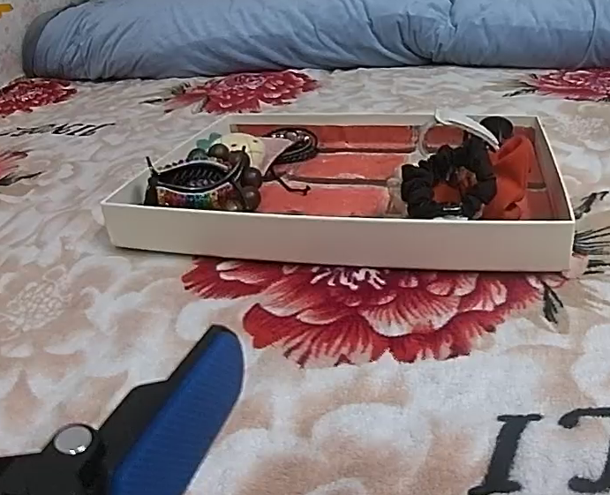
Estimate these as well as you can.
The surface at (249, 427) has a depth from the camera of 9.2 inches.
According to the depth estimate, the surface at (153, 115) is 30.6 inches from the camera.
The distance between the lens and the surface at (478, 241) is 12.2 inches.
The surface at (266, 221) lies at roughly 13.6 inches from the camera.
